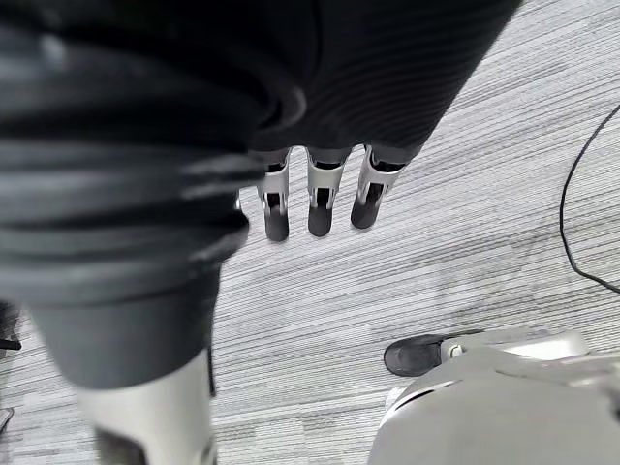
1. Report the depth value at the point at [307, 312]. Give it in centimetres. Digits only.
61.9
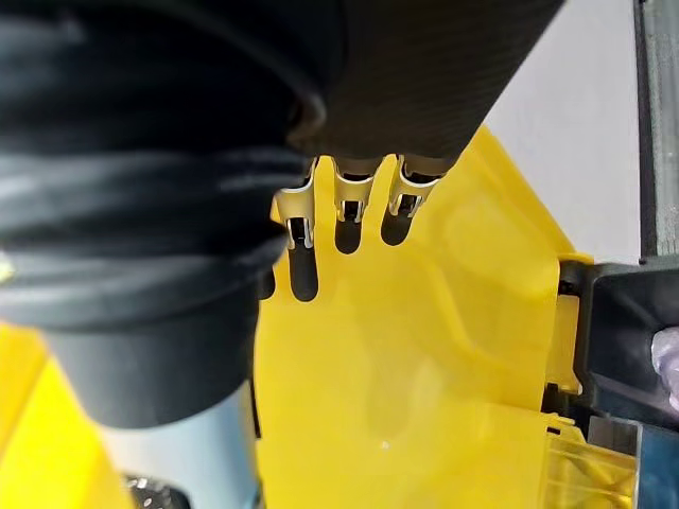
2. Report the depth value at the point at [249, 425]. Give it in centimetres. Digits only.
7.4
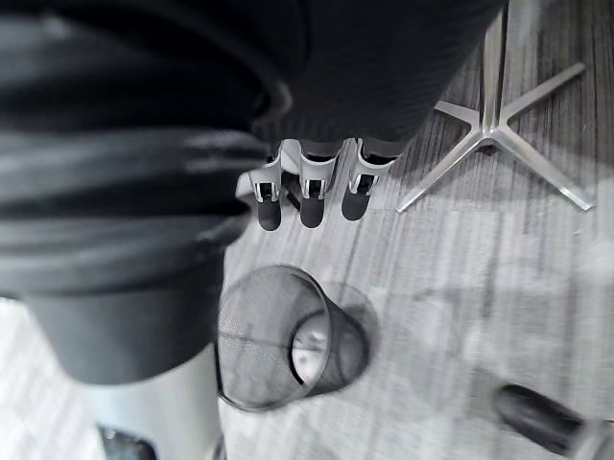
3. Report the depth value at the point at [554, 74]. Give it in centimetres. Digits only.
61.0
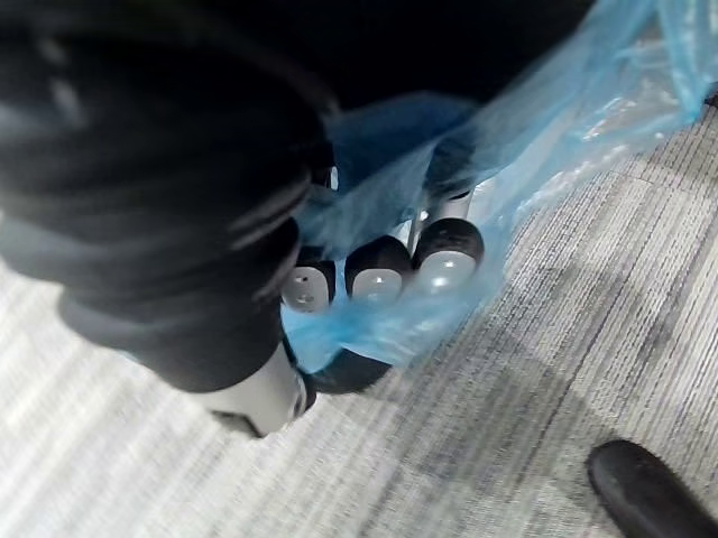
4. Report the depth value at the point at [333, 291]. Give it in centimetres. Digits only.
10.9
